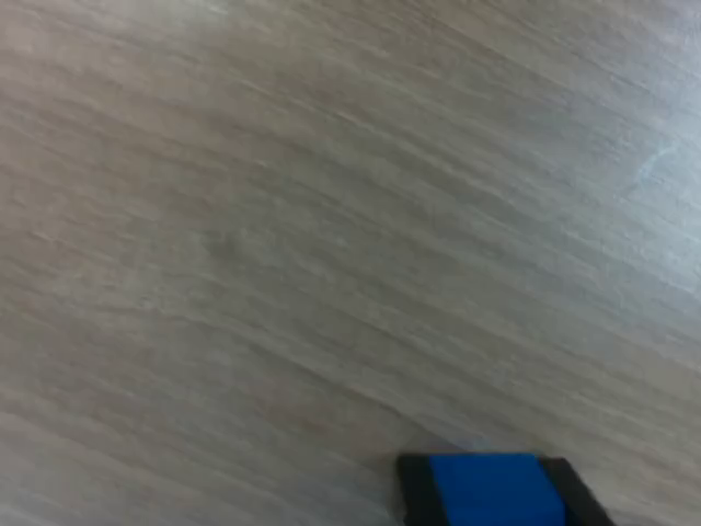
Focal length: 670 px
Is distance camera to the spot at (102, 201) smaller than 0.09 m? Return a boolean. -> False
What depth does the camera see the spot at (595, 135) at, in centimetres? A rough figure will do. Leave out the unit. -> 15
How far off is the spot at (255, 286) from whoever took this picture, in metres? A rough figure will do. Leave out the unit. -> 0.15
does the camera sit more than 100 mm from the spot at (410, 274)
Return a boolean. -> True
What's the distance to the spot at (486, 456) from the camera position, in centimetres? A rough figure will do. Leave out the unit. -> 16
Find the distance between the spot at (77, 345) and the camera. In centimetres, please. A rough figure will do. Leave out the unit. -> 15
